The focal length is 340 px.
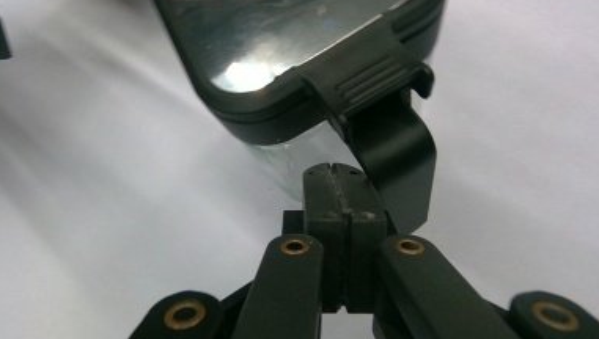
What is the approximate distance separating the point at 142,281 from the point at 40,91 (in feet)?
0.552

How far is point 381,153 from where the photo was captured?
90mm

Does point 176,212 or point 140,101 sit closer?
point 176,212

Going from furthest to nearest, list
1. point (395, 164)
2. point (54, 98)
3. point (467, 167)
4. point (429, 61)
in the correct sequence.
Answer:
point (54, 98)
point (429, 61)
point (467, 167)
point (395, 164)

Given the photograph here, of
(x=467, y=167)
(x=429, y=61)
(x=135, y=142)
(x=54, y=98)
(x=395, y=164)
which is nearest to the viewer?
(x=395, y=164)

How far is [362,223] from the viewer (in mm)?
74

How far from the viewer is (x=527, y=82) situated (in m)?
0.157

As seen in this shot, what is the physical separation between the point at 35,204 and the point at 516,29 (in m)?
0.283

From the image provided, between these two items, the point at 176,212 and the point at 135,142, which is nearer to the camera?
the point at 176,212

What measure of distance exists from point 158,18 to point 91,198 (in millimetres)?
131

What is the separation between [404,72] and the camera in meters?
0.082

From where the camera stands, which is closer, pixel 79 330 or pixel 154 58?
pixel 79 330

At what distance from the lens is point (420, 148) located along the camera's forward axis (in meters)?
0.084

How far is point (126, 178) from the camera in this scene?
0.193 meters

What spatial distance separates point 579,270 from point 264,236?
126mm

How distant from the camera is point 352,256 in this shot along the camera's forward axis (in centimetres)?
7.5

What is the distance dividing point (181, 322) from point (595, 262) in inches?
5.82

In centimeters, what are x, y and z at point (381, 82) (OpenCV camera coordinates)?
(2.0, -2.1, 8.3)

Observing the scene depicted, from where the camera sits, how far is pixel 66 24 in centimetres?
26.0

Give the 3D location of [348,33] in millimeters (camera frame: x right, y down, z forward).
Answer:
(13, -35, 89)

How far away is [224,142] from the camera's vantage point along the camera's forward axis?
7.28 inches

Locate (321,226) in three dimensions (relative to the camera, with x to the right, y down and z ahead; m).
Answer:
(0.005, 0.013, 0.077)

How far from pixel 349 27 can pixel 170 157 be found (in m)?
0.135
